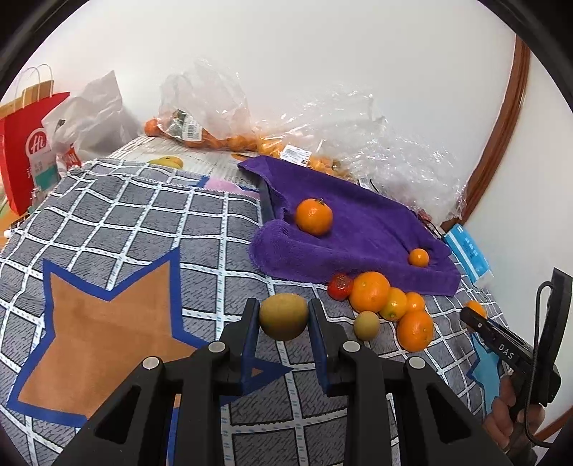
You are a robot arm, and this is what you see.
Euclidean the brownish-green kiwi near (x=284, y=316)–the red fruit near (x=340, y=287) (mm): 97
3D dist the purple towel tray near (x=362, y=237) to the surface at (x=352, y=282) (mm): 127
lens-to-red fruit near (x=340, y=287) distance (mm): 188
